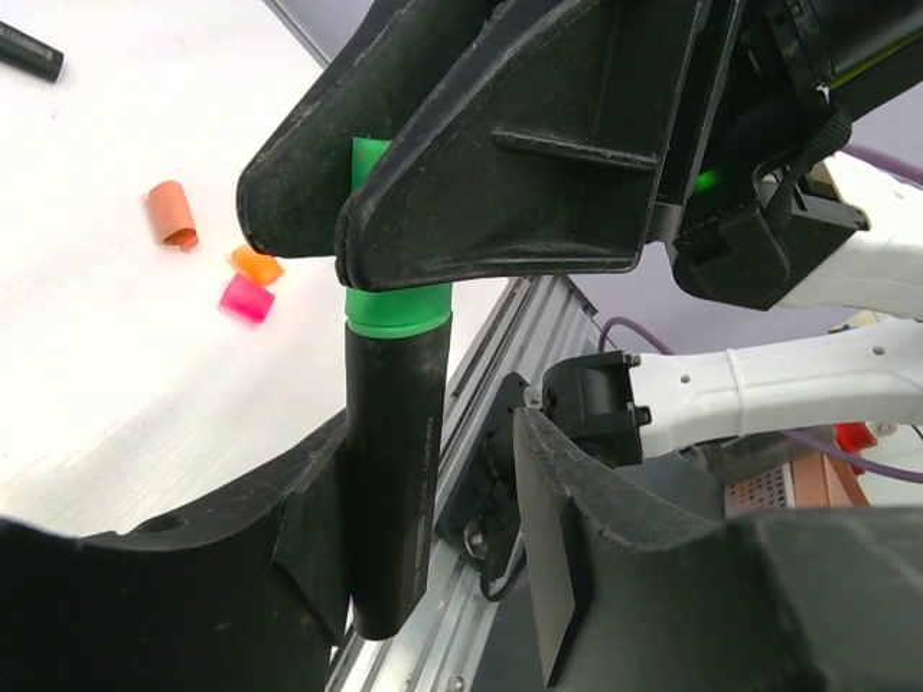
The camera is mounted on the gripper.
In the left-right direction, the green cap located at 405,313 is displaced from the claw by 5 mm left.
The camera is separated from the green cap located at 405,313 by 99 mm.
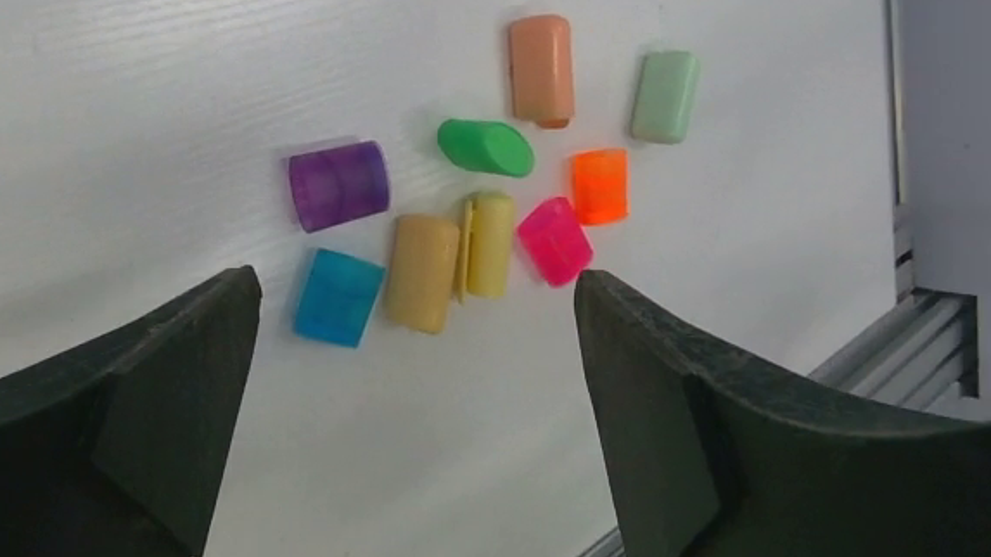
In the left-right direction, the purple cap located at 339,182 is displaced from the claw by 27 mm left.
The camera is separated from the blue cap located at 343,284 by 228 mm.
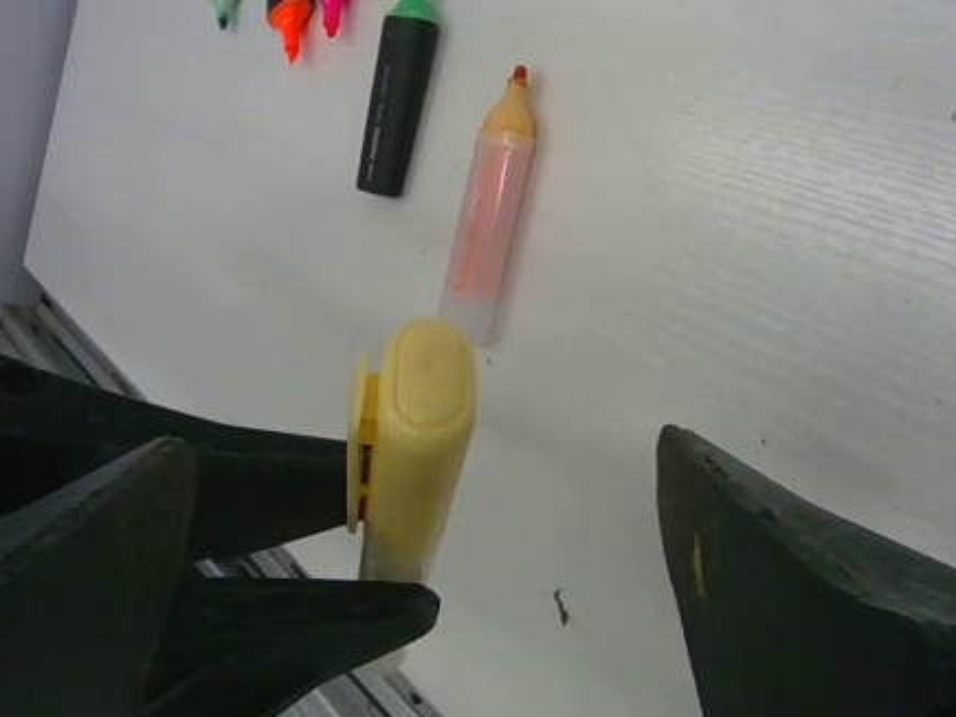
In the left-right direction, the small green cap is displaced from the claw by 10 mm left.
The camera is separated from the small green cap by 353 mm.
